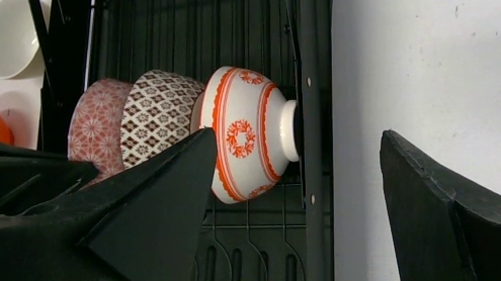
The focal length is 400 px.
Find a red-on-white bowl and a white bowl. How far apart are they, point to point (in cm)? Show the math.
Red-on-white bowl: pixel (248, 112), depth ≈ 29.1 cm
White bowl: pixel (8, 33), depth ≈ 53.3 cm
Offset across the image ≈ 37.5 cm
Depth offset = 53.3 - 29.1 = 24.2 cm
Straight-line distance = sqrt(offset across the image^2 + depth offset^2) = sqrt(37.5^2 + 24.2^2) = 44.6 cm
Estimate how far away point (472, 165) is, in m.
0.363
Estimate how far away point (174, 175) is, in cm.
10.6
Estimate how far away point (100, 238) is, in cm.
7.0
